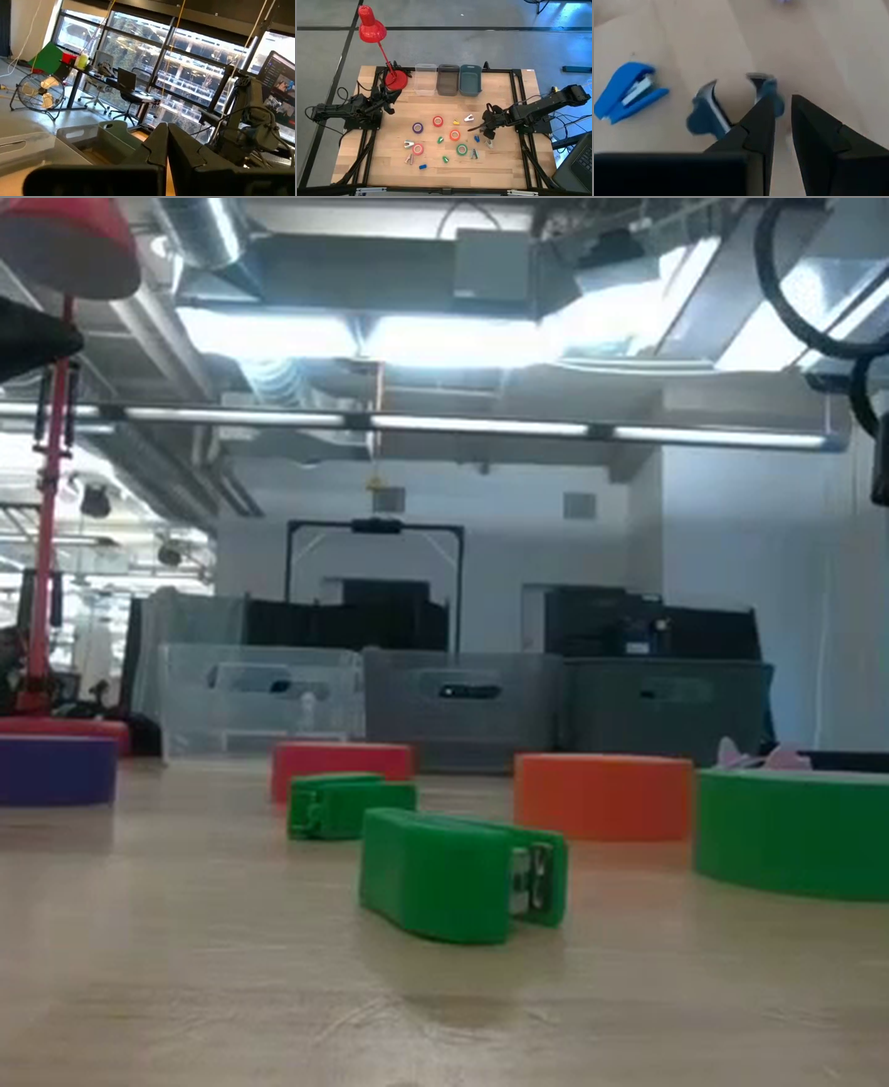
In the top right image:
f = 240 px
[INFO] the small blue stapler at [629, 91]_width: 2.5 cm.
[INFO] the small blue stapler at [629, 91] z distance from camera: 14.0 cm.
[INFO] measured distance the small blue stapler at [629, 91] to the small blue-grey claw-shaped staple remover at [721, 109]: 5.6 cm.
